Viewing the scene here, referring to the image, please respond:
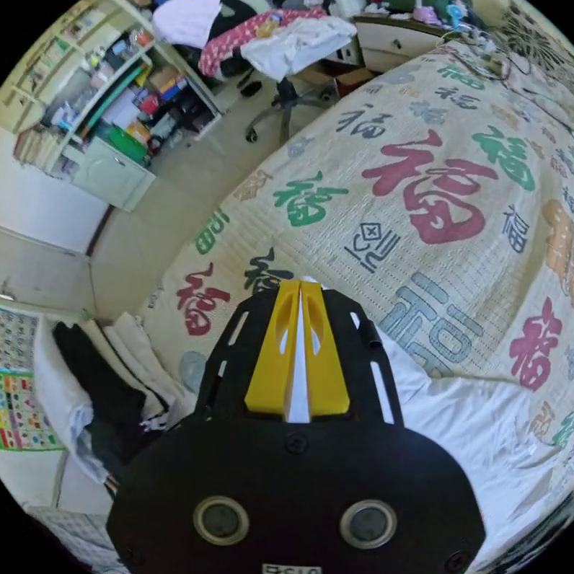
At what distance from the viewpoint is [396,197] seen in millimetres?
268

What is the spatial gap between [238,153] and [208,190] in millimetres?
312

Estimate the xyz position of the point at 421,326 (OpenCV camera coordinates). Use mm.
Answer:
(171, 50, 222)

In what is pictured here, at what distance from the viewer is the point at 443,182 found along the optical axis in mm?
237

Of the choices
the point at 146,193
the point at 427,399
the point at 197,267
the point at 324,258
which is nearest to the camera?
the point at 427,399

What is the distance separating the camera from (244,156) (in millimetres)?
1117

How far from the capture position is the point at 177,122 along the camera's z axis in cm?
146.1

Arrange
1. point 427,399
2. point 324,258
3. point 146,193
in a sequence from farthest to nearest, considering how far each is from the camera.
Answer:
point 146,193
point 324,258
point 427,399

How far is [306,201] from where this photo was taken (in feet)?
1.063

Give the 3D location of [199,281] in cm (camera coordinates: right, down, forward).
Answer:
(-16.9, -1.1, 37.4)

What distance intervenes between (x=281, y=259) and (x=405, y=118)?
15.46 inches

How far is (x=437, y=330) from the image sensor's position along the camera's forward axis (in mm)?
211

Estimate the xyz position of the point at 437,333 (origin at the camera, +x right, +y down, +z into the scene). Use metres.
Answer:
(0.190, 0.059, 0.211)

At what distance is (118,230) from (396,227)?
2.372 m

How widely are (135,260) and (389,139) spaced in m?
1.731

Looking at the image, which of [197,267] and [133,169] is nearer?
[197,267]

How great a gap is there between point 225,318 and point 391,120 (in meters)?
0.506

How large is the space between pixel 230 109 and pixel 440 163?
1929mm

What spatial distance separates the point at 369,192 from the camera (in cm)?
28.7

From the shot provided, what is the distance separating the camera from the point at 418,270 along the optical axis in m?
0.232

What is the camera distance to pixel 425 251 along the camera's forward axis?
235 mm
